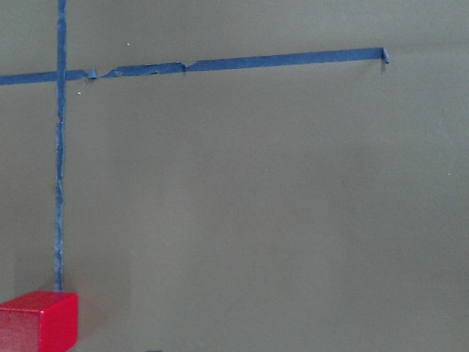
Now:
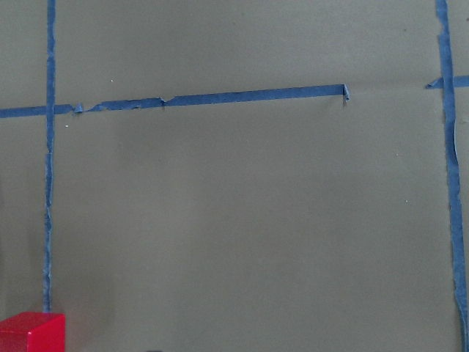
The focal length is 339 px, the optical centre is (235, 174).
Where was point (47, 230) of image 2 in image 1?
[59, 205]
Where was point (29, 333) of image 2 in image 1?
[41, 312]
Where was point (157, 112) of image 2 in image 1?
[177, 78]
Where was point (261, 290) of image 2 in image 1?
[290, 269]
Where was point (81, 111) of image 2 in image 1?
[95, 77]
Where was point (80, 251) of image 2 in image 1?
[93, 227]
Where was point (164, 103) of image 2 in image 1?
[185, 68]
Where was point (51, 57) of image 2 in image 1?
[62, 19]
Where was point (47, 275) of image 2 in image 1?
[59, 252]
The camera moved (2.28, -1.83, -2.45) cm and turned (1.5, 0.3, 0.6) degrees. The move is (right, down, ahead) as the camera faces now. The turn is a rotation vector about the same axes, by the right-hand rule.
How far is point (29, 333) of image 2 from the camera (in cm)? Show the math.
In image 1: (41, 312)
Lens distortion: small
Corrected for the turn = (41, 312) rotated by (-1.5, -0.3, -0.6) degrees = (38, 325)
Parallax in x = 38 - 29 = 9 px, too small to triangulate
Estimated depth: about 29.9 cm
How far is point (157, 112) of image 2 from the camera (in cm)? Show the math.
In image 1: (177, 78)
Lens distortion: small
Corrected for the turn = (177, 78) rotated by (-1.5, -0.3, -0.6) degrees = (175, 88)
Parallax in y = 88 - 112 = -24 px
Pixels from centre = 88 - 174 = -86 px
Depth = (focal length * move down - pixels from centre * move ahead) / parallax = (339 * (-1.83) - (-86) * (-2.45)) / (-24) = (-620.37 - 210.7) / (-24) = -831.07 / (-24) = 34.6 cm
